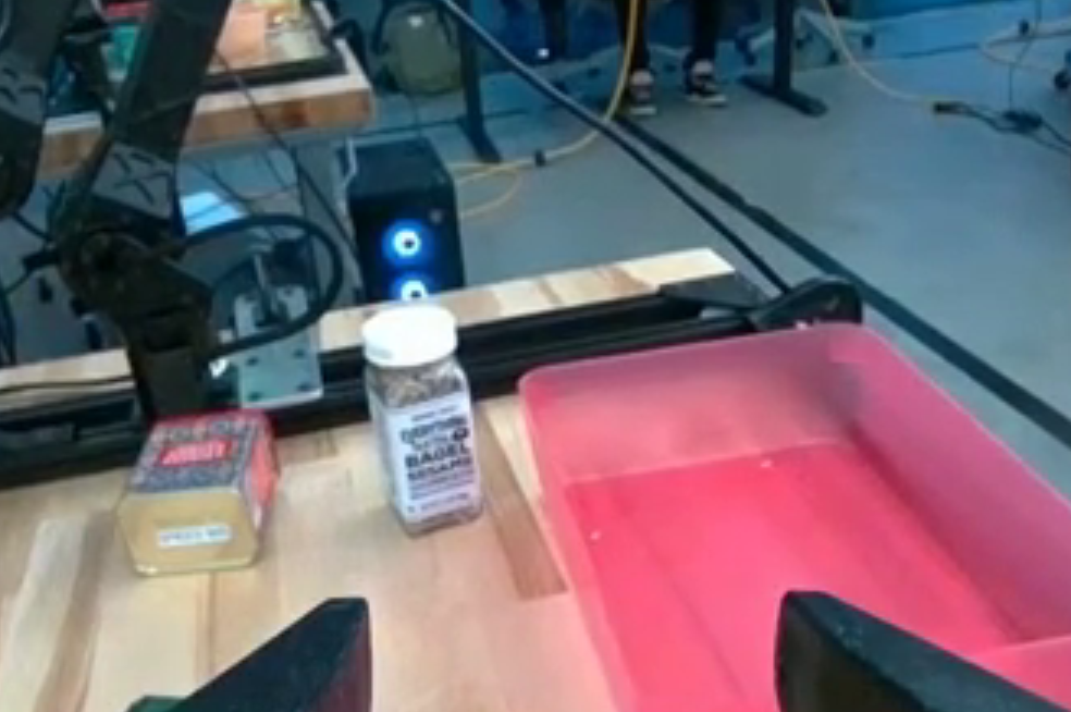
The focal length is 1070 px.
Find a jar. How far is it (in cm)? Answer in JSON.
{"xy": [422, 416], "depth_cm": 52.3}
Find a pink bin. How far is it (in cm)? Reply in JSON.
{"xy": [765, 465], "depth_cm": 60.2}
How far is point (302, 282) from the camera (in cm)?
67.7
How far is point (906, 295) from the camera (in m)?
2.57
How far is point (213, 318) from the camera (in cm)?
64.2
